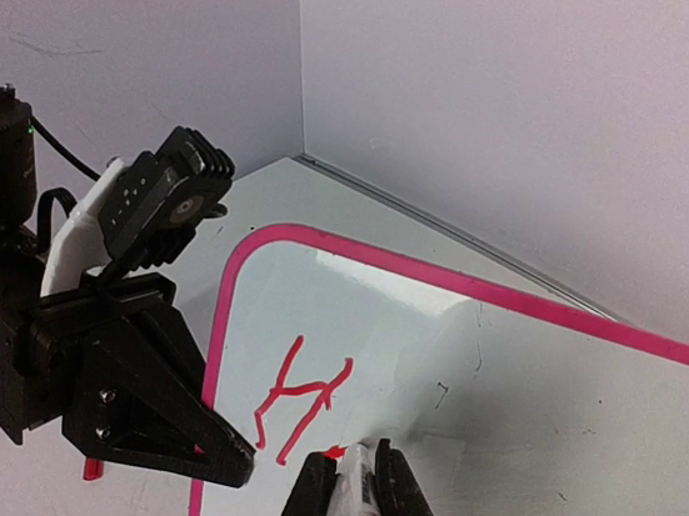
pixel <379, 287> depth (from camera) ... 134mm
pixel <352, 155> depth (from camera) ... 695mm
pixel <464, 84> depth (from camera) ... 487mm
pixel <14, 470> depth (from camera) ... 282mm
